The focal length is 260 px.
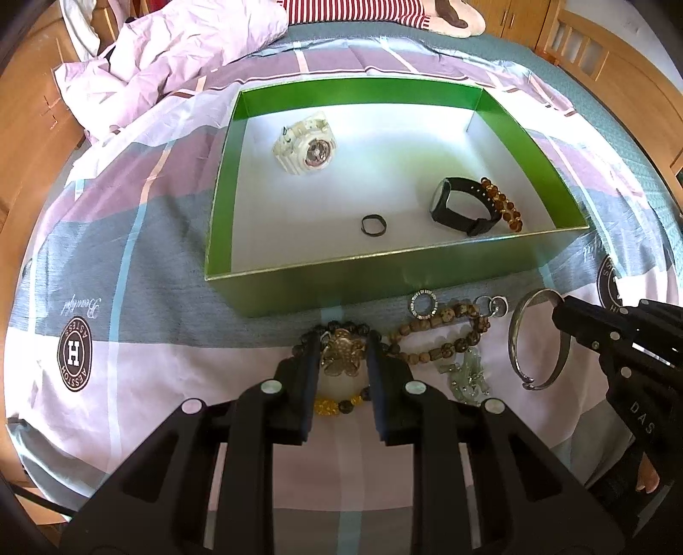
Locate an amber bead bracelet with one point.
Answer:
(502, 205)

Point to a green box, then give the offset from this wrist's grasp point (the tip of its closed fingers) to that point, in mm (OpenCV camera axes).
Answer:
(341, 280), offset (0, -30, 16)

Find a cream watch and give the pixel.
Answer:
(305,142)

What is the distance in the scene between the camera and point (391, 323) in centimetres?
18.5

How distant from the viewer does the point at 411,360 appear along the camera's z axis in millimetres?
171

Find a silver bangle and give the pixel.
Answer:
(518, 341)

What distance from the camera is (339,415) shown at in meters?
0.157

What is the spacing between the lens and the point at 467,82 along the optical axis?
0.366 m

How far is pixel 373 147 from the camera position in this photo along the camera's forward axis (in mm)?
262

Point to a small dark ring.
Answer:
(373, 224)

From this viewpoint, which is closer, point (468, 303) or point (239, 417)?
point (239, 417)

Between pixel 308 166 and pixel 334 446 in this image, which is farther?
pixel 308 166

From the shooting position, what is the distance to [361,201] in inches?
9.03

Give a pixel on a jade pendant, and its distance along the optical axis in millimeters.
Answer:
(467,377), 167 millimeters

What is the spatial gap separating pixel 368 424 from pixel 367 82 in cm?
30.1

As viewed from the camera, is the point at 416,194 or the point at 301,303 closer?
the point at 301,303

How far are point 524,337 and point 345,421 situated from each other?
15.9 centimetres

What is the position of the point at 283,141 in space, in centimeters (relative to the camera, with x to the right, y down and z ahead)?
(-5.7, -12.8, 23.3)

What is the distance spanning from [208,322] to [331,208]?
0.463 feet

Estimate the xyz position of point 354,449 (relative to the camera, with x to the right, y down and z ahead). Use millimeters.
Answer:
(8, 118, 147)

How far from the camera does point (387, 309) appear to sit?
0.620 ft

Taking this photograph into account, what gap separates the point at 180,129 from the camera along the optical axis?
29.3 cm

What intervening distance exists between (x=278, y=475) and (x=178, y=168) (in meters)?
0.326
